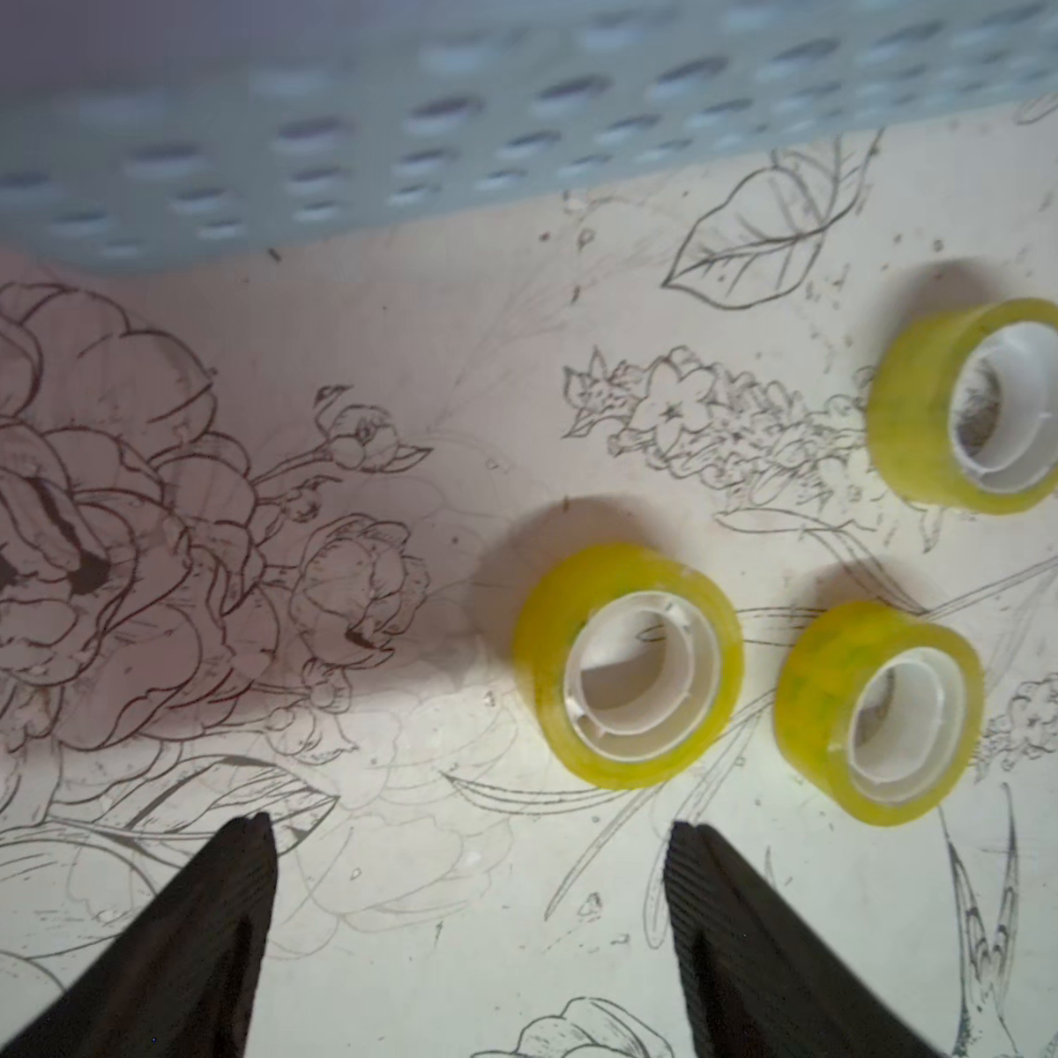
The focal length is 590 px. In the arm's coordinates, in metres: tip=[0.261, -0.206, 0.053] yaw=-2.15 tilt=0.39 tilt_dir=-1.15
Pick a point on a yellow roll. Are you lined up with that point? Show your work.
Yellow roll: pixel (911, 747)
Where the gripper would land: (435, 726)
Offset right in the picture: about 0.118 m
Offset up in the picture: about -0.011 m
Picture right, in the arm's axes = (cos(yaw), sin(yaw)) = (cos(-2.15), sin(-2.15)) = (-0.547, -0.837)
Picture up, in the arm's axes = (-sin(yaw), cos(yaw)) = (0.837, -0.547)
Move = offset right * picture right + offset up * picture up = 0.118 * (-0.547, -0.837) + (-0.011) * (0.837, -0.547) = (-0.074, -0.093) m
New position = tip + move = (0.261, -0.206) + (-0.074, -0.093) = (0.187, -0.299) m
Distance to move = sqrt((-0.074)^2 + (-0.093)^2) = 0.119 m
Lined up (within 0.02 m)? 0.119 >= 0.02, so no
